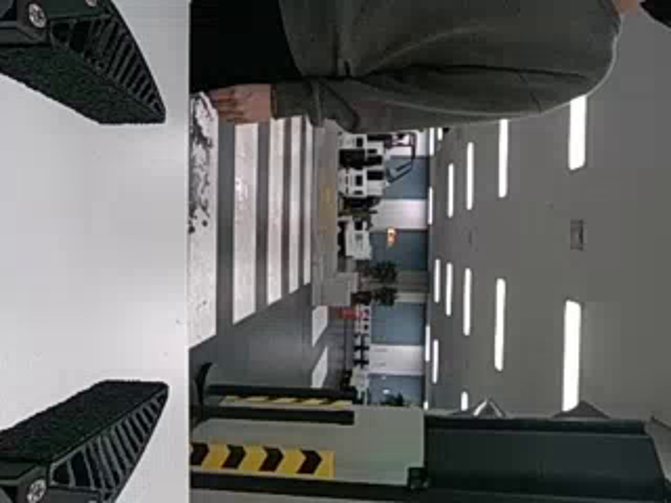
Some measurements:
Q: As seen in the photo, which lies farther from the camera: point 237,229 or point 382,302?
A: point 382,302
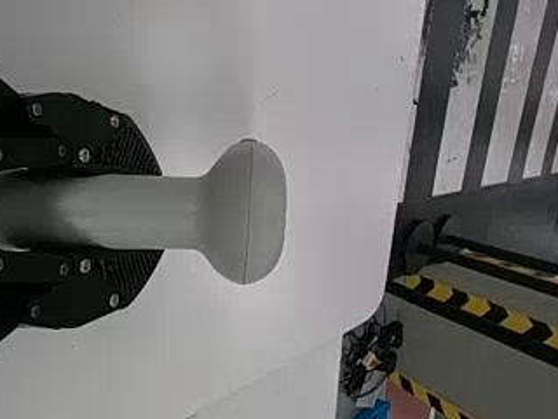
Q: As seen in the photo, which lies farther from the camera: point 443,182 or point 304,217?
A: point 443,182
